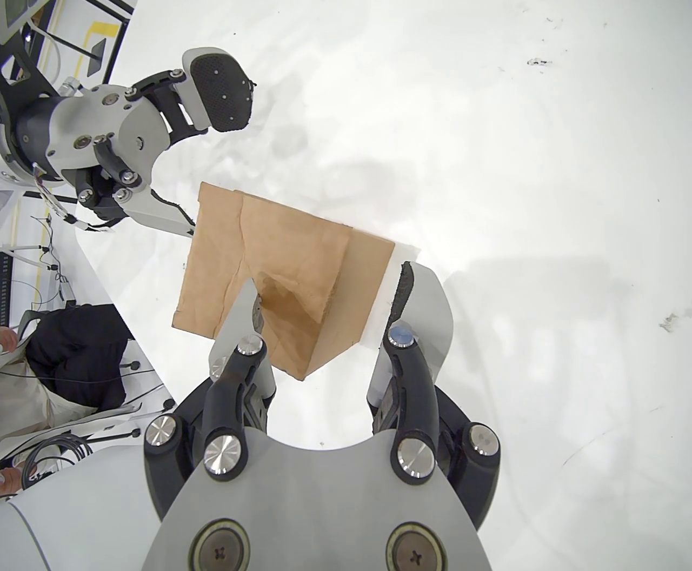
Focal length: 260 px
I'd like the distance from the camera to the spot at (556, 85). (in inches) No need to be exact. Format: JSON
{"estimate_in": 5}
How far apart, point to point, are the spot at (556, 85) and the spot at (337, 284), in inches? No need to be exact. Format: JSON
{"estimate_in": 7}
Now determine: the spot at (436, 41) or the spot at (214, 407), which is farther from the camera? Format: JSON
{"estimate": "spot at (436, 41)"}
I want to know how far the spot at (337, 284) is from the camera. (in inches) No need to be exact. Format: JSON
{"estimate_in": 5}
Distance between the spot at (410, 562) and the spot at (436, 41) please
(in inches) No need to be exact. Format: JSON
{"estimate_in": 10}
